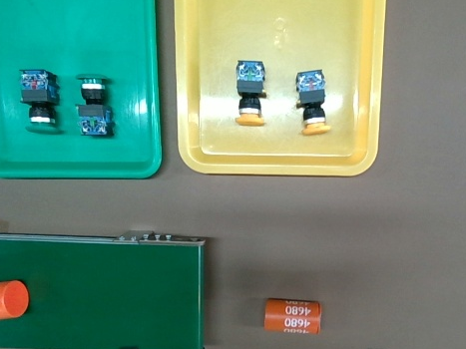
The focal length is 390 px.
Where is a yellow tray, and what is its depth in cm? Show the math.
Location: (295, 25)
Edge pixels: (177, 76), (381, 76)
Apparent span = 381 - 177 = 204 px
Actual span ≈ 26.7 cm
Depth = focal length · actual span / apparent span = 390 · 26.7 / 204 = 51.0 cm
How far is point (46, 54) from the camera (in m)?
0.514
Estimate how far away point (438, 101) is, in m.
0.529
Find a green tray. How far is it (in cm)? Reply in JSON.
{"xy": [72, 27], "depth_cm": 50.8}
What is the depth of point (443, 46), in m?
0.517
